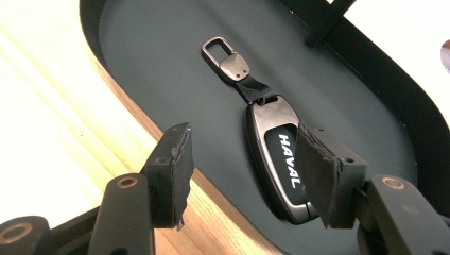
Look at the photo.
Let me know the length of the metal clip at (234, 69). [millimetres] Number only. 43
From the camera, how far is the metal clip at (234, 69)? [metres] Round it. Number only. 0.18
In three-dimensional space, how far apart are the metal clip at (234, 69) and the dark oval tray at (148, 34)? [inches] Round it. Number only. 3
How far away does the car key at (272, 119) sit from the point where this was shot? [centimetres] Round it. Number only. 17
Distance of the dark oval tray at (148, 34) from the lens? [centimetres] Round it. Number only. 18
